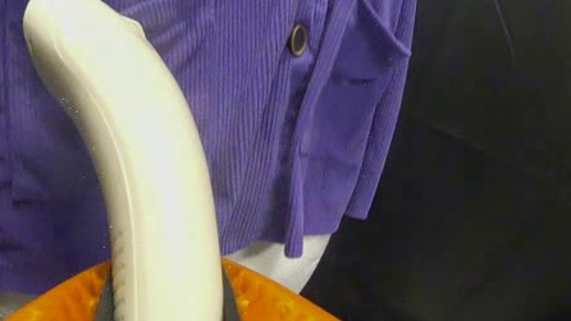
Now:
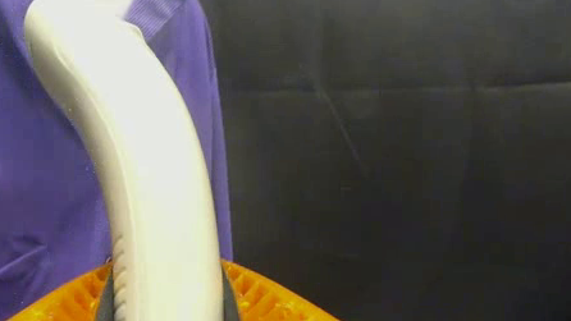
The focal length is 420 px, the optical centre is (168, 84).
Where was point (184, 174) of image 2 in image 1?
moved
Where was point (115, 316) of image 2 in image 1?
on the gripper
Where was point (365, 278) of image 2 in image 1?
[484, 174]
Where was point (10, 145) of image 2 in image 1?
out of view
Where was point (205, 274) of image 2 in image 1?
on the gripper
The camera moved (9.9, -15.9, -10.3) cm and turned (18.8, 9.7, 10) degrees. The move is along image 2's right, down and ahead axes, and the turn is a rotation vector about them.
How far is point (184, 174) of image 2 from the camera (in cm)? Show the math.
Match in image 1: it moved, so can't triangulate
Estimated depth ≈ 12.0 cm
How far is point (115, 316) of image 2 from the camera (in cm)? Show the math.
Match in image 1: it moves with the camera, so can't triangulate
Estimated depth ≈ 10.0 cm
